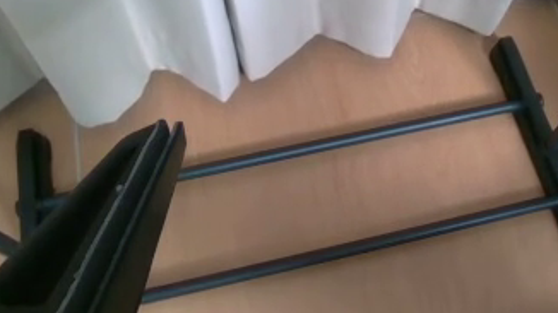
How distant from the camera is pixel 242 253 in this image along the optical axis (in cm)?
79.5

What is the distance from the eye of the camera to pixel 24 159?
0.86m

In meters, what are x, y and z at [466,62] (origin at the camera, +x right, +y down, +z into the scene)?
(0.313, -0.158, 0.904)

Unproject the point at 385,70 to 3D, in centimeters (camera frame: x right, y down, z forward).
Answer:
(17.8, -14.2, 91.0)

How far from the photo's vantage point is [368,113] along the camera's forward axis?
878mm

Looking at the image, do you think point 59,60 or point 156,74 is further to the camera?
point 156,74

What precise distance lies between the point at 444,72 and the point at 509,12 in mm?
180

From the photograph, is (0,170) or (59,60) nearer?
(59,60)

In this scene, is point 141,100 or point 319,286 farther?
point 141,100

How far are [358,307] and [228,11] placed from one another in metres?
0.43

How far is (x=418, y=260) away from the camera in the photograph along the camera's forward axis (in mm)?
771

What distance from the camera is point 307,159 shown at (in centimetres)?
85.2

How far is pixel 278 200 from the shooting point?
826 mm

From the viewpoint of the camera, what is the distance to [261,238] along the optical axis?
80.3 cm

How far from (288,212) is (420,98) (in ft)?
0.93

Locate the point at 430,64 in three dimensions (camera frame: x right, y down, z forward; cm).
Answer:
(25.3, -15.4, 90.8)

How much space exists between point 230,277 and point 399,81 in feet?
1.35

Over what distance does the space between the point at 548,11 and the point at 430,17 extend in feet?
0.70

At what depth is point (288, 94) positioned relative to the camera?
2.964ft

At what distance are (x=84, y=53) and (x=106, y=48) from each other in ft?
0.11

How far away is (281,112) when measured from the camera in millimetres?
889
